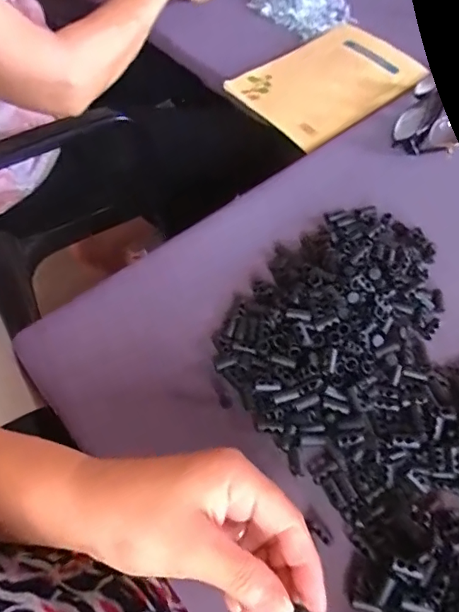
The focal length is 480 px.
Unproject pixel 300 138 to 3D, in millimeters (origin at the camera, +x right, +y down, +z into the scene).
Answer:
(78, -183, 530)

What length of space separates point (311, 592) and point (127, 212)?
0.64m

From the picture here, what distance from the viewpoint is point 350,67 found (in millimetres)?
582

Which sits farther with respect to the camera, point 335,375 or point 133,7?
point 133,7

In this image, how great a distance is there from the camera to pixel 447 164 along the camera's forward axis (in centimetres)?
48.4

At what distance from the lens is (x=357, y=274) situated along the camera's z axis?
383 mm

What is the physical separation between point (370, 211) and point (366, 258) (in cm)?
7.3

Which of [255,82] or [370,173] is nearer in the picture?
[370,173]

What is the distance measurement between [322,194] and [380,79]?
0.22m

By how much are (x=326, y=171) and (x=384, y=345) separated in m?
0.20

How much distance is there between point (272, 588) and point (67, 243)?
0.64 m

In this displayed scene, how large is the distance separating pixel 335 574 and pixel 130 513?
145 mm

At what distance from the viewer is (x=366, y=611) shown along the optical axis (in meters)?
0.28

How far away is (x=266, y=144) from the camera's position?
76.2 centimetres

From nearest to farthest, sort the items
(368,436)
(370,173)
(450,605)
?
(450,605) → (368,436) → (370,173)

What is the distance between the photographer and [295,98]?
0.55 meters

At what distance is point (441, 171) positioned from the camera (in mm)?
482

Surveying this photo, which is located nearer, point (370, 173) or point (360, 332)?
point (360, 332)

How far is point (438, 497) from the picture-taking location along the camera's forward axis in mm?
315

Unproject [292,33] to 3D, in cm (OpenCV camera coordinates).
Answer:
(8.5, -37.1, 65.9)

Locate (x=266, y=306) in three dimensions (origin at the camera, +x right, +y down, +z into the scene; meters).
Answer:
(0.029, 0.001, 0.381)

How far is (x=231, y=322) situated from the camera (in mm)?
378

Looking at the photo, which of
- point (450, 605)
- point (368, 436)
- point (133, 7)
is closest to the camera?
point (450, 605)
